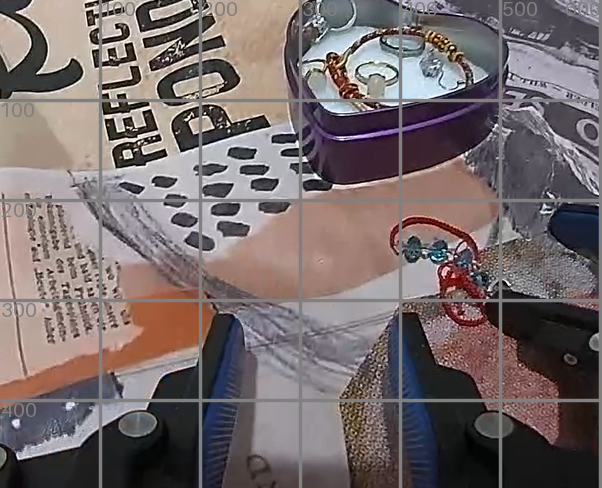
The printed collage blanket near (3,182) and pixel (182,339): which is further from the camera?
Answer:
The printed collage blanket near (3,182)
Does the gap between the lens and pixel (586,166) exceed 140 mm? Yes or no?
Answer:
Yes
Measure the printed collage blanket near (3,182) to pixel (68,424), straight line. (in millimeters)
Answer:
103 mm
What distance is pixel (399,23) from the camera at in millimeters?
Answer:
229 mm
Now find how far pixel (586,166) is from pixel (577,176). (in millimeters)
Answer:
9 mm
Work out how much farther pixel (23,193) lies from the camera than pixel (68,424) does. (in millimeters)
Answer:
52 mm
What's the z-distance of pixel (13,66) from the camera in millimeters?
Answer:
230 mm
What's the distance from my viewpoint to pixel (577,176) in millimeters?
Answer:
201 mm
